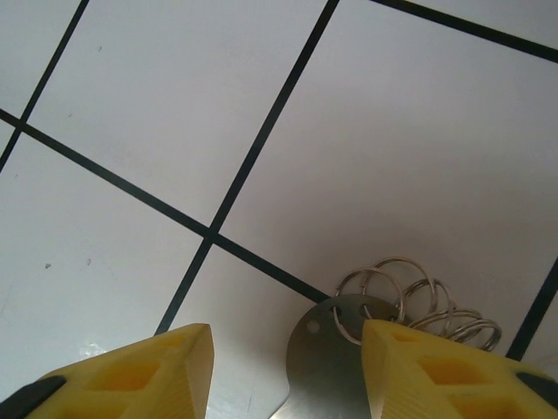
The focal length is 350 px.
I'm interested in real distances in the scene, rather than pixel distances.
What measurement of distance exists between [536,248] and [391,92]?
65 mm

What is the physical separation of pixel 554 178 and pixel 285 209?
0.08m

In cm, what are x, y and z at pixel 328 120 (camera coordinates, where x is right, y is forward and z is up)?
(1.7, 11.7, 3.1)

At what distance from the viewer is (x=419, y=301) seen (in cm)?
10.5

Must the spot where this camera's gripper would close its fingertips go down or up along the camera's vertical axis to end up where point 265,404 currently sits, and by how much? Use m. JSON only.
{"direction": "down", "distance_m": 0.028}

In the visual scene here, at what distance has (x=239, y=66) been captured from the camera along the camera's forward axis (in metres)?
0.13

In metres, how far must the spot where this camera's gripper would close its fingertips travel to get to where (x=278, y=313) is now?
0.02

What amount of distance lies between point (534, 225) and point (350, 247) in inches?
2.12

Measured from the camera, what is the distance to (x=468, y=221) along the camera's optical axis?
0.342 feet

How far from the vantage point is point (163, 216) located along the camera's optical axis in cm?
12.6

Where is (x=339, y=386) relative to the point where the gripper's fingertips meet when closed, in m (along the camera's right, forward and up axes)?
(0.017, 0.014, -0.020)

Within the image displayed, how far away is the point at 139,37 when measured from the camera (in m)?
0.14

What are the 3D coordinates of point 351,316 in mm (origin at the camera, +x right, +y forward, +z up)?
(23, 108, -32)

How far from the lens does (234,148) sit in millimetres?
123

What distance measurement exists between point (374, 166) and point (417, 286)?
0.04 metres

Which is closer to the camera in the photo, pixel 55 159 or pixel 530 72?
pixel 530 72

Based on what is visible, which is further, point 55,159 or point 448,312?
point 55,159

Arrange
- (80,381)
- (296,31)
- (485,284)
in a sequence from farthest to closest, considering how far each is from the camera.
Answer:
(296,31) → (485,284) → (80,381)

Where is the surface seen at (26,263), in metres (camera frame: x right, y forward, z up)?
(-0.102, 0.138, -0.020)

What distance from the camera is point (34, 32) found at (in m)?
0.15

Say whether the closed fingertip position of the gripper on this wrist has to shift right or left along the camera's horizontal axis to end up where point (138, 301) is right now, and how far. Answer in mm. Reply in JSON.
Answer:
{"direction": "left", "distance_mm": 53}

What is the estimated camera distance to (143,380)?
72mm

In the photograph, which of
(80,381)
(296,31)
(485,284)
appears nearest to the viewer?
(80,381)

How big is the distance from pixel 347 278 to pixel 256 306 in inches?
1.25

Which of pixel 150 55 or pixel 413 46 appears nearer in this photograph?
pixel 413 46

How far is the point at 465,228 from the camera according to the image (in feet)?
0.34

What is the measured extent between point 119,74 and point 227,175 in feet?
0.21
